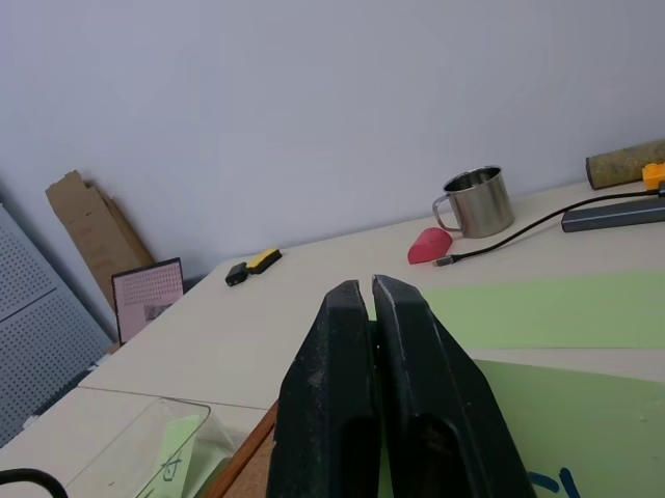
Input: camera to the spot at pixel 353,232 distance pls
In mm, please. Return JSON.
Output: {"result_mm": 758}
Input: How far away from the viewer does the spot at pixel 555,197 sit (mm)? Return JSON.
Output: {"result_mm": 534}
Input: Distance of the spot at pixel 70,471 from the lens (mm)? Return JSON.
Output: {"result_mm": 444}
Input: How far does the spot at pixel 16,380 lie from the point of view of this shot (mm)? Return JSON.
Output: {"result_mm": 1260}
Input: Tell me how far into the scene the spot at pixel 491,244 sits, measured from the camera. In mm, please. Return JSON.
Output: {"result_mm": 503}
Input: If I drew a straight line from the spot at pixel 70,471 to the spot at pixel 555,197, how long would it be (mm)? Return JSON.
Output: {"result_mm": 673}
